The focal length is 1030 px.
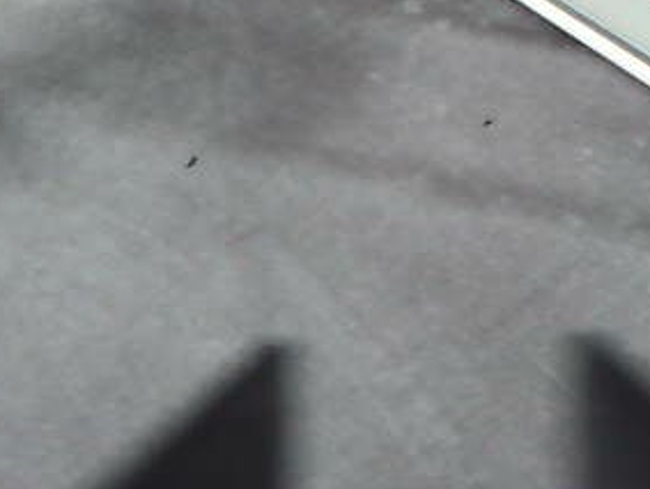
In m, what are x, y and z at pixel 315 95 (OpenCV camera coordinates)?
(-0.004, -0.065, 0.447)

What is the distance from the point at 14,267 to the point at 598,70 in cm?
25.1

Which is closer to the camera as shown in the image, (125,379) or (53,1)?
(125,379)

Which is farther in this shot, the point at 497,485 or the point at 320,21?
the point at 320,21

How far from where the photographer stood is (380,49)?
0.451 m

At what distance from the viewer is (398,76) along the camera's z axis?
1.445 ft

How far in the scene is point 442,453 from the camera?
1.148 ft

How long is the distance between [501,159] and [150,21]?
0.194 metres

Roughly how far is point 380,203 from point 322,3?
0.392ft

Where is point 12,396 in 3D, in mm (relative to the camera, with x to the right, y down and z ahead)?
(-114, 54, 405)

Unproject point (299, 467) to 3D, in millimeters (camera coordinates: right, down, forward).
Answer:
(-8, 74, 360)

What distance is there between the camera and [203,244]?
420 millimetres

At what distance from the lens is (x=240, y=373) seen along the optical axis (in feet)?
1.264

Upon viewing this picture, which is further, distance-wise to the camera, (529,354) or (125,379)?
(125,379)

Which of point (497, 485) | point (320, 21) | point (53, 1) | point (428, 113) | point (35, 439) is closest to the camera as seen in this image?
point (497, 485)

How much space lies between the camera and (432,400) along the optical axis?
360 millimetres

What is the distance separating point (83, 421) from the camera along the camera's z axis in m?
0.392

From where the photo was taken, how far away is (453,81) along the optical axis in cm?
43.1

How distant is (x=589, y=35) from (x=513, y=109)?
0.043 metres

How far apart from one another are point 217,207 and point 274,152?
3.3 centimetres

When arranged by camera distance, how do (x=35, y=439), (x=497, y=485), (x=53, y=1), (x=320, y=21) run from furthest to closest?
1. (x=53, y=1)
2. (x=320, y=21)
3. (x=35, y=439)
4. (x=497, y=485)

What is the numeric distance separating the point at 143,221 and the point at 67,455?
97 mm

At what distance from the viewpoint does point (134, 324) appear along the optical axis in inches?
16.07
